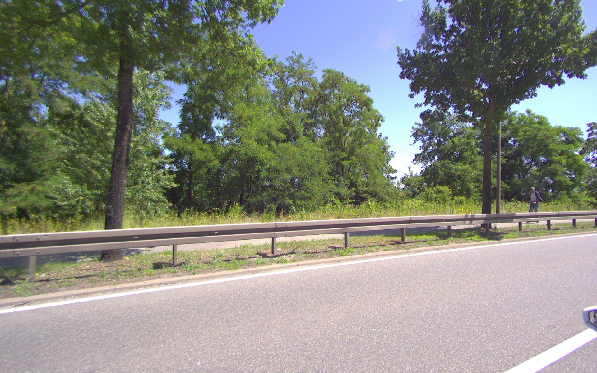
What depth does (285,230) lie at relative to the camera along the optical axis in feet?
21.1

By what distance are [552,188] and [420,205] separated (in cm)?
2519

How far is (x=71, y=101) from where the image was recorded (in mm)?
16332

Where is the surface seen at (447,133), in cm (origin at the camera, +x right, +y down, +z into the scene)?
(1497, -537, 3116)

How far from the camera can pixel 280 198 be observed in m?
16.2

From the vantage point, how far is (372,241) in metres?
8.17

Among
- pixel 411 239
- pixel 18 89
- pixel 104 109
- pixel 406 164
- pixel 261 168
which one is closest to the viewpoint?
pixel 411 239

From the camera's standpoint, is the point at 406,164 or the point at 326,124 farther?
the point at 406,164

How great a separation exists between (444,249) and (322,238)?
3.12m

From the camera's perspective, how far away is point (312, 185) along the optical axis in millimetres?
19711

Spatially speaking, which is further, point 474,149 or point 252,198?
point 474,149

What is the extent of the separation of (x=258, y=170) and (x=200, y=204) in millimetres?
8223

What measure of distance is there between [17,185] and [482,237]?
18.4 m

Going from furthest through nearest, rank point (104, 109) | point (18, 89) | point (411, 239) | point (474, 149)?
1. point (474, 149)
2. point (18, 89)
3. point (104, 109)
4. point (411, 239)

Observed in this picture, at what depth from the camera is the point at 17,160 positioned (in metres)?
14.3

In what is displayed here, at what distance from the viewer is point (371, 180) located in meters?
23.9

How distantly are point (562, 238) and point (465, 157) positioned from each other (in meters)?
21.6

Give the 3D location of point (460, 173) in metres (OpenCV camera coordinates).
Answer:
(14.58, -1.34, 27.86)

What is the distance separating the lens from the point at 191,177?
17144 millimetres

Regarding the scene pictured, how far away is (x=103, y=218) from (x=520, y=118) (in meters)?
41.4

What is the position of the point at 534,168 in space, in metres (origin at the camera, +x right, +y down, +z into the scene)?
(27.10, -2.26, 35.58)

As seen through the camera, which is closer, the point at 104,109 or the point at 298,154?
the point at 104,109

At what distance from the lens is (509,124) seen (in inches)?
1406
